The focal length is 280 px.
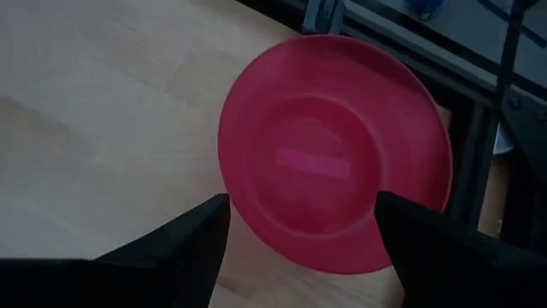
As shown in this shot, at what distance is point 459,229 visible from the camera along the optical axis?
72 millimetres

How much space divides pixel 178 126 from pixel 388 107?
4.93 inches

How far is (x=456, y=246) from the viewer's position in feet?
0.211

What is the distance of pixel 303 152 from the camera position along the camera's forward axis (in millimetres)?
170

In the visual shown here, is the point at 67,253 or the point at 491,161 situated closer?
the point at 67,253

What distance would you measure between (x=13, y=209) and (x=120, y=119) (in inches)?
2.66

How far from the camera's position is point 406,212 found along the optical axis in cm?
8.4

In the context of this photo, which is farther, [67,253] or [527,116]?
[527,116]

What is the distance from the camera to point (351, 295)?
0.158m

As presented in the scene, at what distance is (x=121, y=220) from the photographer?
0.480 ft

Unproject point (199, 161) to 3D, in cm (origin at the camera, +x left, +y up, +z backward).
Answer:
(4.4, -0.3, -16.1)

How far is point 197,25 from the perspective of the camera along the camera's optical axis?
180 mm

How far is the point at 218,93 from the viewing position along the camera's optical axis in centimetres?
17.2

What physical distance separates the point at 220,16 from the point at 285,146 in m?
0.098

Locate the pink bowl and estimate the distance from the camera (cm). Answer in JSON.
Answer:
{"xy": [336, 149], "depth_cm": 17.3}

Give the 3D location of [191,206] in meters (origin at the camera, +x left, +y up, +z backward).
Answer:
(0.047, -0.027, -0.154)

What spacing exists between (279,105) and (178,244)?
11.8 cm
